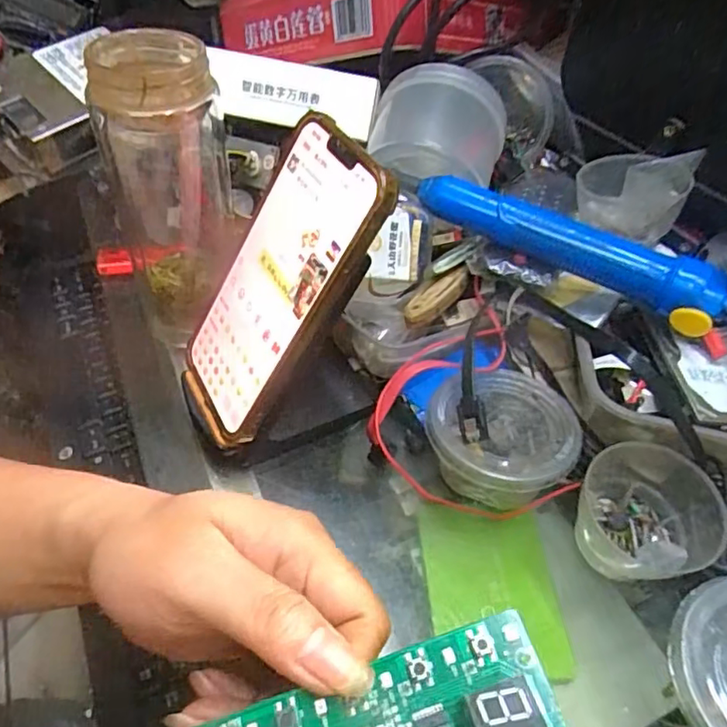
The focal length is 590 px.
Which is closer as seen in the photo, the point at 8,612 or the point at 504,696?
the point at 504,696

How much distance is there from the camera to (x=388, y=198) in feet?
0.83

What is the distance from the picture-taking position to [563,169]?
42.4cm

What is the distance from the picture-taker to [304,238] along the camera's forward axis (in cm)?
28.5

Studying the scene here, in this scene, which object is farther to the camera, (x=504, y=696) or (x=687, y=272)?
(x=687, y=272)

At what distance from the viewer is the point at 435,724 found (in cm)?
18.3

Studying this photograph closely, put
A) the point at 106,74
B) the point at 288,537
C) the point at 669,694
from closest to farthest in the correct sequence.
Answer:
the point at 288,537 < the point at 106,74 < the point at 669,694

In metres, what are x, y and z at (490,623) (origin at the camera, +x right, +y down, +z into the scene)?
(0.042, 0.086, 0.196)

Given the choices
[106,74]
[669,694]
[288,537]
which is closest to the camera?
[288,537]

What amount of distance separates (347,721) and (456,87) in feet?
1.07

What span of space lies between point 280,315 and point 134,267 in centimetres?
19.7

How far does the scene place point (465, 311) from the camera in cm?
38.2

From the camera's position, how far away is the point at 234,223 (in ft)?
1.31

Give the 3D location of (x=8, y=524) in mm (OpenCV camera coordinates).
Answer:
(-158, 71, 264)

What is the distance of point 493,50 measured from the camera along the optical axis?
0.39 metres

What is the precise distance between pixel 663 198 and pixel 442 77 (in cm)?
15.1

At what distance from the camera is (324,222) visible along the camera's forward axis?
0.911 ft

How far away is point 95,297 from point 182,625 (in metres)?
0.44

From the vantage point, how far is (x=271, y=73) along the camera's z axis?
15.42 inches

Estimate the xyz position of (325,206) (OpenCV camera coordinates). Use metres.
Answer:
(-0.018, -0.074, 0.279)

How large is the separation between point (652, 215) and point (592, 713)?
279mm

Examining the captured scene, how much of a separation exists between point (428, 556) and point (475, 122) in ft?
0.87
